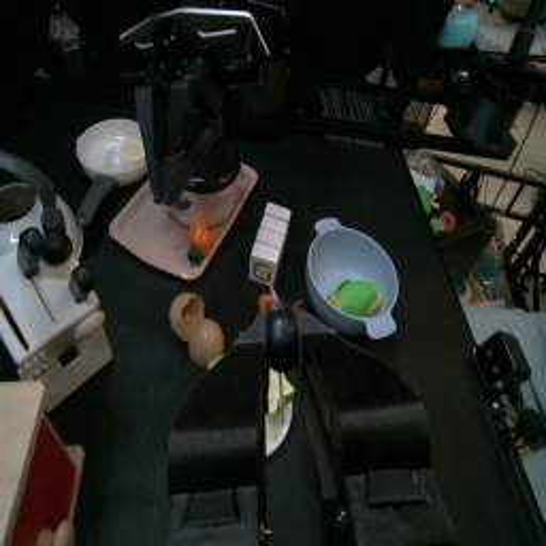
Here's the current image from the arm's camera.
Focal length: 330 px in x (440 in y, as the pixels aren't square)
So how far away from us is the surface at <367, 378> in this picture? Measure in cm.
8.5cm
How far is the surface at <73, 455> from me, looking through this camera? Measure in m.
0.315m
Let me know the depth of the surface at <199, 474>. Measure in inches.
2.8in
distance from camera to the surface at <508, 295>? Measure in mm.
1421mm
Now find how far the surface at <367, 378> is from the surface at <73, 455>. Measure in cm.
33.1cm
